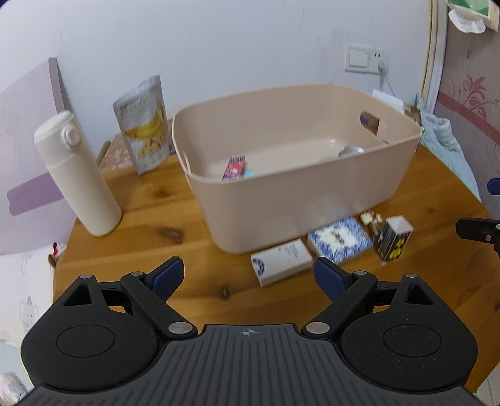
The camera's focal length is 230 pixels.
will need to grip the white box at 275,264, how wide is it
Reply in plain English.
3.5 cm or so.
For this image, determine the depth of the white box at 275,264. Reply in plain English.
It's about 23.6 cm away.
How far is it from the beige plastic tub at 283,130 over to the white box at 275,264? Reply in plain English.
23.9 cm
